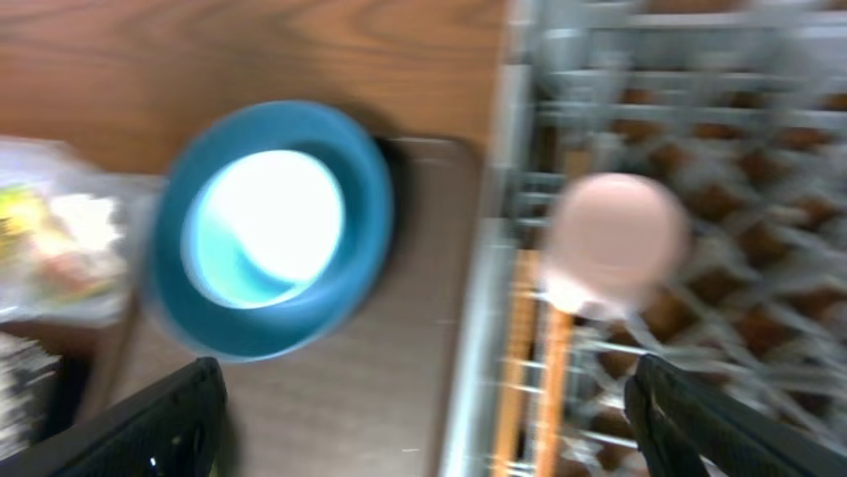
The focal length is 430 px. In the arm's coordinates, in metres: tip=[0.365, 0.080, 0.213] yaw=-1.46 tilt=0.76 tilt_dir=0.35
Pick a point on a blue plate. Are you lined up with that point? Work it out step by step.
Blue plate: pixel (245, 335)
Where the gripper would land if lowered straight down: (475, 382)
Offset right in the image ~ -0.181 m
Offset up in the image ~ 0.030 m
Image right, in the arm's axes = (cos(yaw), sin(yaw)) = (cos(-1.46), sin(-1.46)) = (0.111, -0.994)
Image up, in the arm's axes = (-sin(yaw), cos(yaw)) = (0.994, 0.111)
Move = offset right * image right + offset up * image up = -0.181 * (0.111, -0.994) + 0.030 * (0.994, 0.111) = (0.010, 0.183) m
Goal = tip + move = (0.365, 0.080) + (0.010, 0.183) = (0.375, 0.263) m
Length of the move = sqrt(0.010**2 + 0.183**2) = 0.183 m
Lined up (within 0.02 m)? 0.183 >= 0.02, so no
